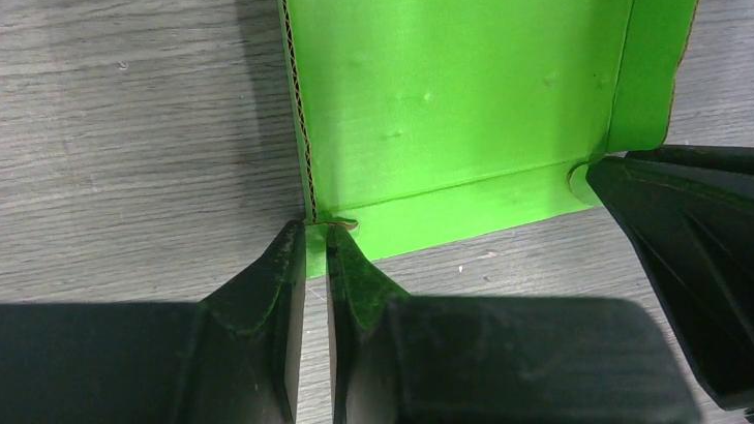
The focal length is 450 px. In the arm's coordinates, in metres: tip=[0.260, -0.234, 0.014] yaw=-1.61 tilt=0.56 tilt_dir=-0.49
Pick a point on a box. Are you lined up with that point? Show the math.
Box: pixel (486, 40)
Going straight down, the gripper lands at: (312, 231)
Offset right in the picture ≈ 0.055 m
Offset up in the picture ≈ 0.061 m
Picture right, in the arm's axes = (cos(yaw), sin(yaw)) = (cos(-1.61), sin(-1.61)) = (-0.039, -0.999)
Picture up, in the arm's axes = (-sin(yaw), cos(yaw)) = (0.999, -0.039)
Move = offset right × picture right + offset up × picture up = 0.055 × (-0.039, -0.999) + 0.061 × (0.999, -0.039) = (0.059, -0.057) m
Target = tip + move = (0.260, -0.234) + (0.059, -0.057) = (0.319, -0.291) m
Length of the move = √(0.059² + (-0.057)²) = 0.082 m
Lined up (within 0.02 m)? 0.082 ≥ 0.02, so no
